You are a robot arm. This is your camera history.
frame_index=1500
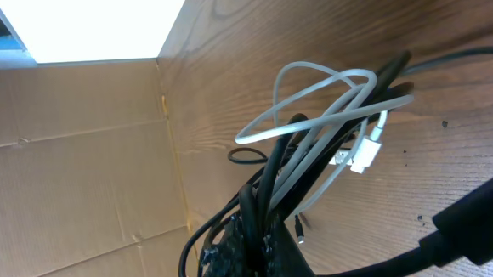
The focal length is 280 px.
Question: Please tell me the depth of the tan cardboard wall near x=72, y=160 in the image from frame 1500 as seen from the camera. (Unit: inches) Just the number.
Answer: 32.8

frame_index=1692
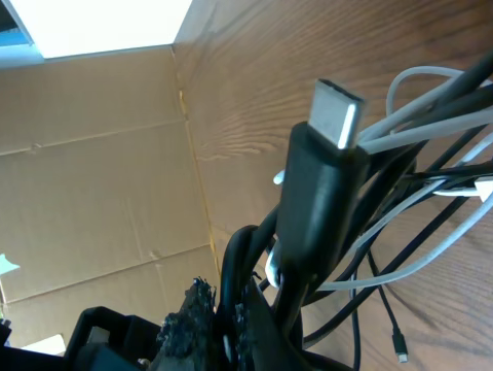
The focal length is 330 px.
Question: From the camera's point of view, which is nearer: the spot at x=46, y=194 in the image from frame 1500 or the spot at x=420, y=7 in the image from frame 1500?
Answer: spot at x=420, y=7 in the image from frame 1500

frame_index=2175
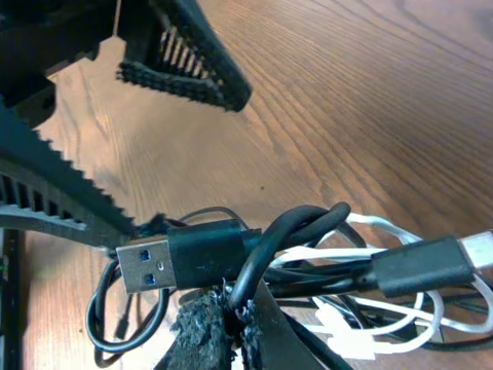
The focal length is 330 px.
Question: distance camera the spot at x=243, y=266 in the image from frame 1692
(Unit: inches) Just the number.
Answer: 3.3

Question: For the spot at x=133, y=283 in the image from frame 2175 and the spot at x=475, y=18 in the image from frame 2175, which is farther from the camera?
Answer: spot at x=475, y=18 in the image from frame 2175

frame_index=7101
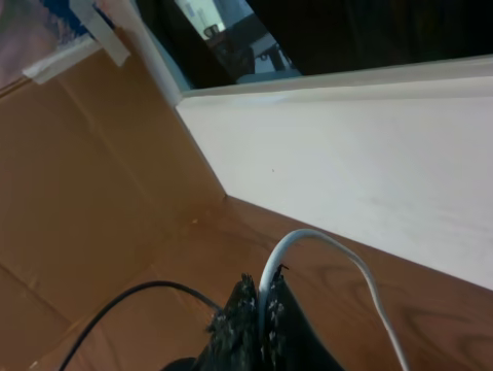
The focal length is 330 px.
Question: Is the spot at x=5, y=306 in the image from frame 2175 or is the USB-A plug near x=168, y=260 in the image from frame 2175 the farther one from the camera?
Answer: spot at x=5, y=306 in the image from frame 2175

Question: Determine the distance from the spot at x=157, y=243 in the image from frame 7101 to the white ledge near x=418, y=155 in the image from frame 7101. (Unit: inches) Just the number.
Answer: 32.9

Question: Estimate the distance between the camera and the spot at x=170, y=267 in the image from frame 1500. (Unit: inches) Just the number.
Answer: 37.0

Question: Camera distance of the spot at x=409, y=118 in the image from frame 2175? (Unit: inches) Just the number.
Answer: 12.8

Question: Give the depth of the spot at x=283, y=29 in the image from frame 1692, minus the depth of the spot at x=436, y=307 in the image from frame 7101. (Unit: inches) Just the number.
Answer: -5.1

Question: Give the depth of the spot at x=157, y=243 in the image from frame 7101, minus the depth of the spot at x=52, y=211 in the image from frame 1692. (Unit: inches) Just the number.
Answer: 9.2

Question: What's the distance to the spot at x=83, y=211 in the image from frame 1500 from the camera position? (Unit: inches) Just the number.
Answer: 32.9

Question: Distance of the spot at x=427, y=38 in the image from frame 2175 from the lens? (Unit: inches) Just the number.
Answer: 14.4

